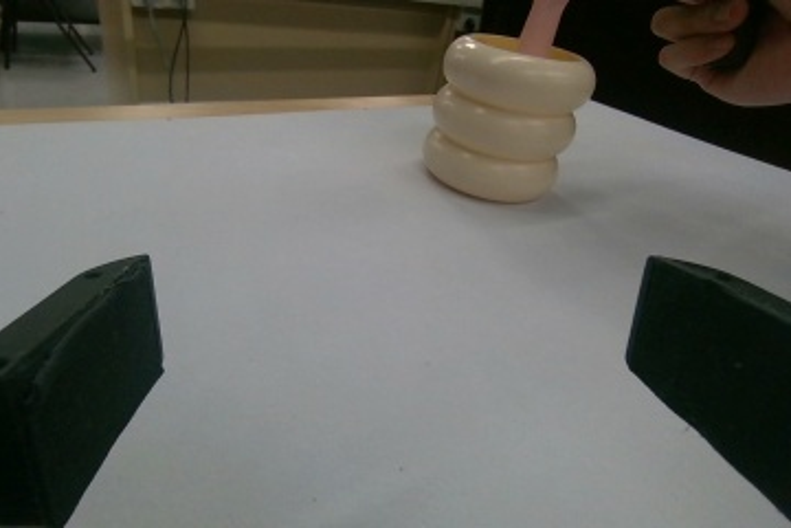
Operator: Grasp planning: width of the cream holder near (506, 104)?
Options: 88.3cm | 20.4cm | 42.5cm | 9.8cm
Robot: 9.8cm
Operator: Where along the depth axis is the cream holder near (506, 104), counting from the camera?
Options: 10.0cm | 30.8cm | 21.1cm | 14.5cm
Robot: 30.8cm
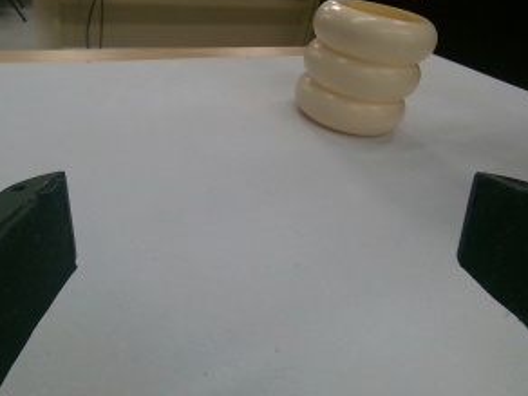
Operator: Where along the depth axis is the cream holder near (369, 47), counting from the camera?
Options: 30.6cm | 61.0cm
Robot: 30.6cm
